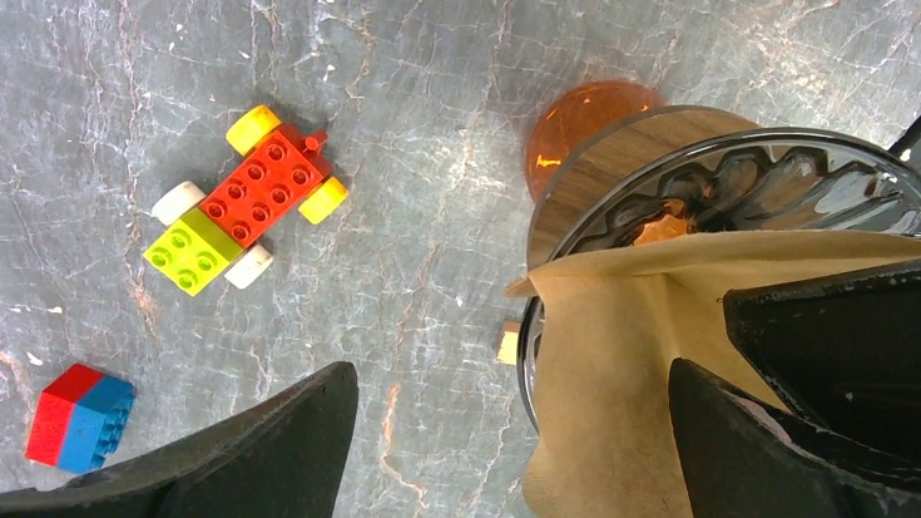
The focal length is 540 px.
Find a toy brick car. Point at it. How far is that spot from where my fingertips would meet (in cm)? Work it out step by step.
Where the fingertips would meet: at (510, 369), depth ≈ 14.9 cm
Toy brick car: at (208, 246), depth ≈ 27.6 cm
Ahead = object depth - fingertip depth = 27.6 - 14.9 = 12.7 cm
Right of the fingertips ≈ -15.6 cm
Down from the fingertips ≈ -4.7 cm
Total distance = √(ahead² + right² + down²) = √(12.7² + (-15.6)² + (-4.7)²) = 20.7 cm
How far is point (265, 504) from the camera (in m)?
0.09
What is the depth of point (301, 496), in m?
0.11
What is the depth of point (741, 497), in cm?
10.0
